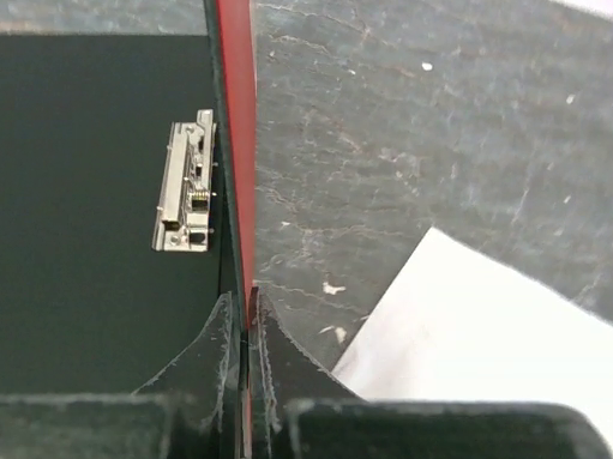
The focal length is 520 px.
Between the point at <20, 119> and the point at <188, 361>, the greater distance from the camera belongs to the point at <20, 119>.
The camera is separated from the point at <390, 301> by 25.9 cm.
The point at <227, 218> is at a depth of 28.1 cm.
The estimated depth of the point at <424, 124> from the camera is 34.5 cm.
Seen from the camera, the point at <570, 259> lies at a depth of 28.9 cm.
From the viewpoint of this photo, the point at <389, 271> is 27.2 cm away.
